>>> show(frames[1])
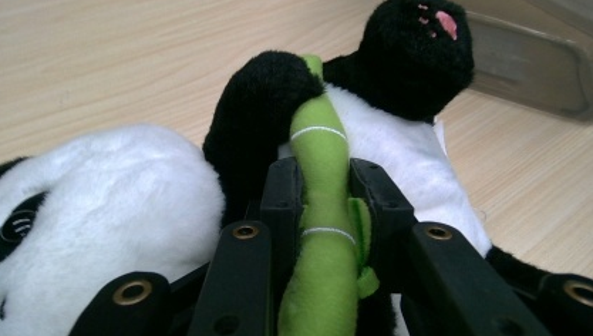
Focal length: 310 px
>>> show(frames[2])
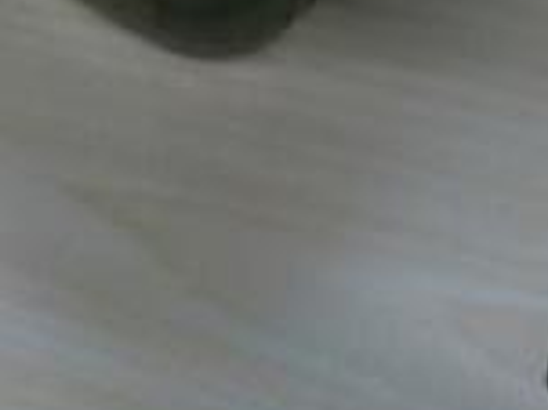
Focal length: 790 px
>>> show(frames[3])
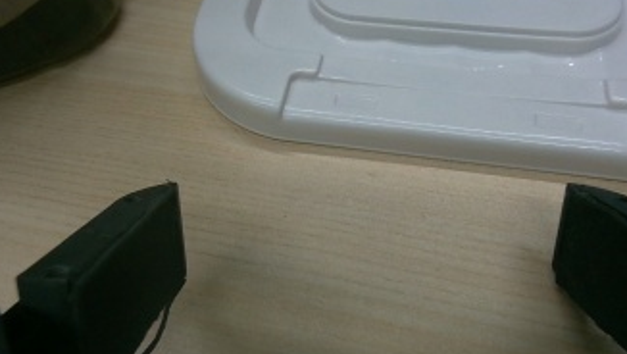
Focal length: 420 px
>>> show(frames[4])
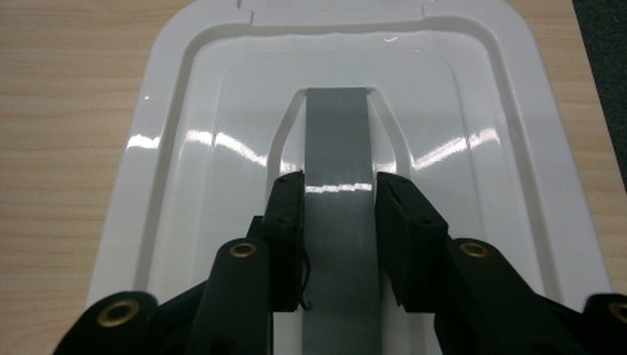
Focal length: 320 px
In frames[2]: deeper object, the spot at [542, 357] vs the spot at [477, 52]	spot at [477, 52]
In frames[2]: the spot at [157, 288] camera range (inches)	6.7
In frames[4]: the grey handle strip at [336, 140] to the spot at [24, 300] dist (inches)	5.3
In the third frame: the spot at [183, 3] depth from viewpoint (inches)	6.4
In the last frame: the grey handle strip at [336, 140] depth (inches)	4.3
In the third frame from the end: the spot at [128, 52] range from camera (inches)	7.9
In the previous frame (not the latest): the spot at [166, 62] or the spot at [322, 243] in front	spot at [322, 243]
